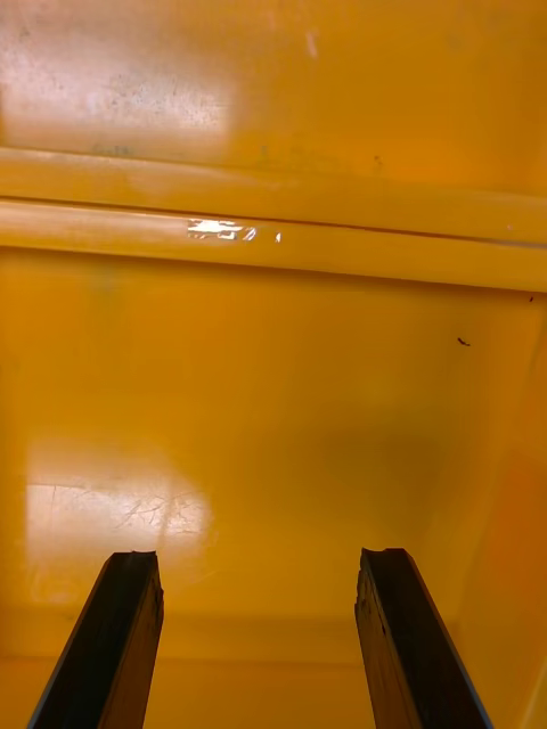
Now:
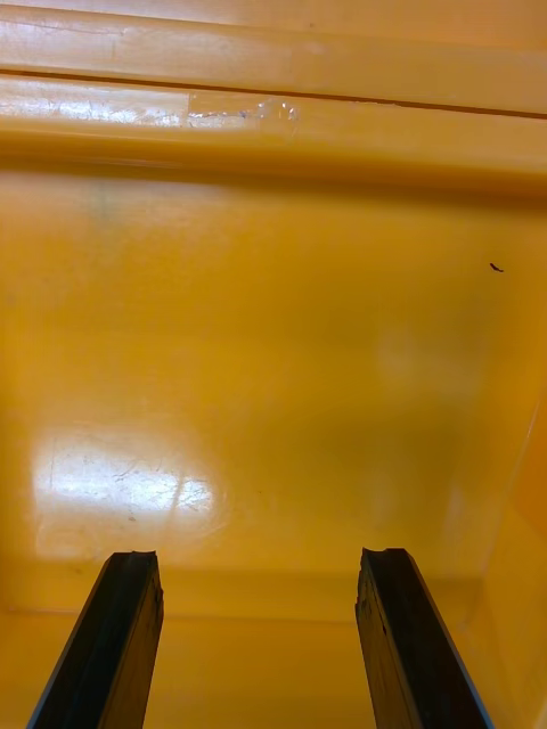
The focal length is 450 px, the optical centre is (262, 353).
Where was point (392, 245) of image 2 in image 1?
[369, 321]
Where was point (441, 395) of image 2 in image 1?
[415, 454]
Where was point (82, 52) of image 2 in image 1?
[96, 184]
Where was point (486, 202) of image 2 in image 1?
[452, 284]
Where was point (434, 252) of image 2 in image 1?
[407, 327]
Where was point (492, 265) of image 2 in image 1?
[460, 340]
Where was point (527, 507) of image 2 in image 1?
[495, 557]
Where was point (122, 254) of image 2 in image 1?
[122, 327]
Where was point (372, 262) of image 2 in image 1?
[350, 336]
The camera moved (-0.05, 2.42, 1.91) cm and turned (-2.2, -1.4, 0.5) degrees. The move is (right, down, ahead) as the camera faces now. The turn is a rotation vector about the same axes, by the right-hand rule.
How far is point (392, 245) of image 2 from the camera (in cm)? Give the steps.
Match in image 1: (369, 321)
Lens distortion: small
With the camera's turn undone = (369, 321) rotated by (2.2, 1.4, -0.5) degrees = (381, 302)
Disparity in y = 302 - 245 = 57 px
Pixels from centre = 302 - 353 = -51 px
Depth = (focal length * move down - pixels from centre * move ahead) / disparity = (450 * 2.42 - (-51) * 1.91) / 57 = (1089 - (-97.41)) / 57 = 1186.41 / 57 = 20.8 cm
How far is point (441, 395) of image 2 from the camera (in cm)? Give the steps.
Match in image 1: (415, 454)
Lens distortion: small
With the camera's turn undone = (415, 454) rotated by (2.2, 1.4, -0.5) degrees = (427, 435)
Disparity in y = 435 - 395 = 40 px
Pixels from centre = 435 - 353 = 82 px
Depth = (focal length * move down - pixels from centre * move ahead) / disparity = (450 * 2.42 - 82 * 1.91) / 40 = (1089 - 156.62) / 40 = 932.38 / 40 = 23.3 cm
